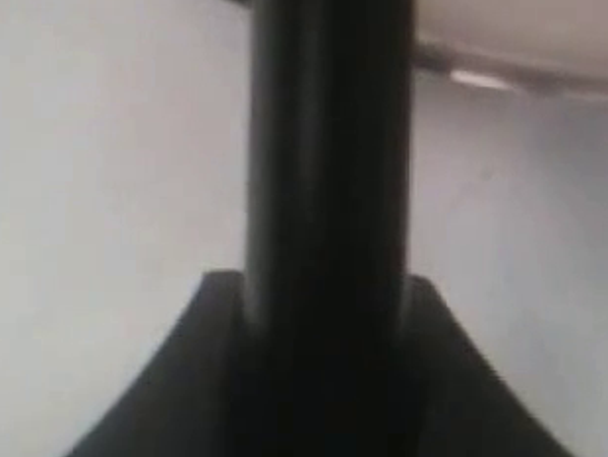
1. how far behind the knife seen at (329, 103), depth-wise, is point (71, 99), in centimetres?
2.9
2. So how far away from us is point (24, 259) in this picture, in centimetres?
13.5
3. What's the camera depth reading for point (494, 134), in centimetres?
13.1
